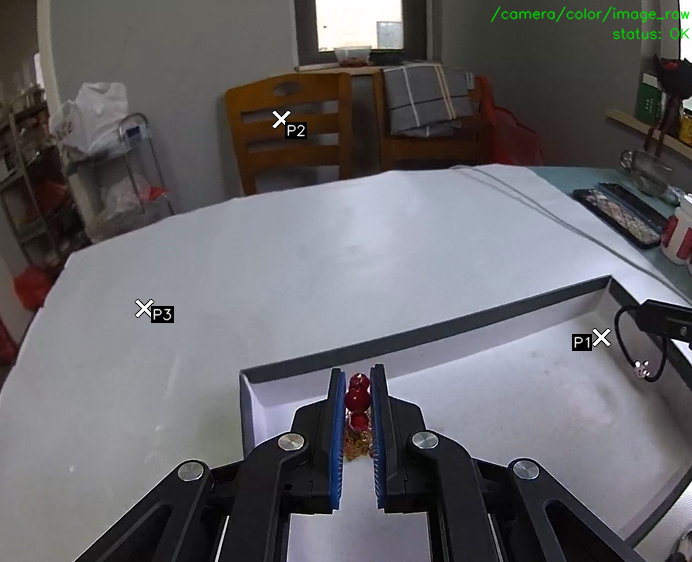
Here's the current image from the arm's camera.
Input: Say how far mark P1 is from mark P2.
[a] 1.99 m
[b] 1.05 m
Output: b
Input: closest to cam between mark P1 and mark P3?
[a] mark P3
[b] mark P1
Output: b
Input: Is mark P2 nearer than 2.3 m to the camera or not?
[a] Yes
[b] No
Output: a
